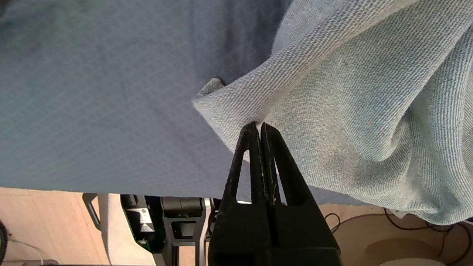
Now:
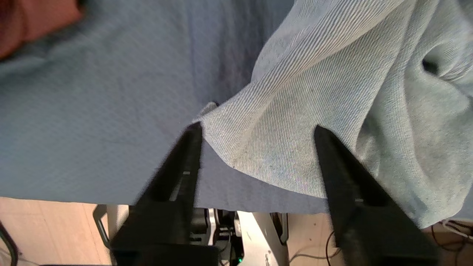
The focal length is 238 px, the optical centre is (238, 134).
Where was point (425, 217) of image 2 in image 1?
[454, 214]
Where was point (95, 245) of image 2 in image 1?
[87, 226]
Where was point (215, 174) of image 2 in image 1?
[217, 163]
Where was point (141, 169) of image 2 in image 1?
[130, 156]
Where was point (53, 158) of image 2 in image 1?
[24, 143]
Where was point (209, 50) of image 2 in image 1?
[213, 12]
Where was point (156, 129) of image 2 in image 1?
[147, 110]
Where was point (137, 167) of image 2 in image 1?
[126, 154]
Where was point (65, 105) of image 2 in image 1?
[34, 79]
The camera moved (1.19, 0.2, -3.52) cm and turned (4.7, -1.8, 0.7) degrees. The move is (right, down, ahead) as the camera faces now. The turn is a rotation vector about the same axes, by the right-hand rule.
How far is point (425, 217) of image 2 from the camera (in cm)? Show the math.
In image 1: (454, 214)
Lens distortion: small
Without the rotation = (454, 214) rotated by (-4.7, 1.8, -0.7) degrees = (477, 236)
Shift in x = 477 - 425 = 52 px
Pixels from centre = 477 - 238 = 239 px
Depth = (focal length × move right - pixels from centre × move ahead) / shift = (238 × 1.19 - 239 × (-3.52)) / 52 = (283.22 - (-841.28)) / 52 = 1124.5 / 52 = 21.6 cm
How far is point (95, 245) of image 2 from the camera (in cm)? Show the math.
In image 1: (87, 226)
Lens distortion: small
Without the rotation = (87, 226) rotated by (-4.7, 1.8, -0.7) degrees = (93, 249)
Shift in y = 249 - 245 = 4 px, too small to triangulate
Depth by eye ≈ 122.6 cm
